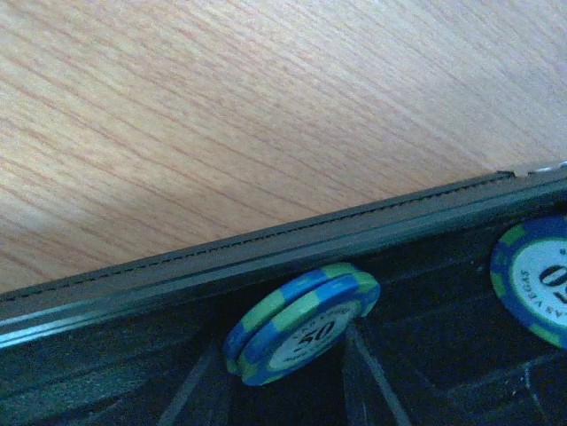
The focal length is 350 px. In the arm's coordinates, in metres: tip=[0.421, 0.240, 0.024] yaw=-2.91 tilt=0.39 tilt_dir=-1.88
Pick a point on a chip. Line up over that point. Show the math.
Chip: pixel (528, 264)
Spot straight below the gripper: (287, 335)
Gap right in the picture ≈ 0.072 m
Gap up in the picture ≈ 0.018 m
Picture right, in the arm's axes = (cos(yaw), sin(yaw)) = (cos(-2.91), sin(-2.91)) = (-0.973, -0.230)
Picture up, in the arm's axes = (-sin(yaw), cos(yaw)) = (0.230, -0.973)
Move = gap right × picture right + gap up × picture up = 0.072 × (-0.973, -0.230) + 0.018 × (0.230, -0.973) = (-0.066, -0.034) m
Goal = tip + move = (0.421, 0.240) + (-0.066, -0.034) = (0.355, 0.206) m
Length of the move = √((-0.066)² + (-0.034)²) = 0.074 m
Lined up already (within 0.02 m)? 0.074 ≥ 0.02, so no
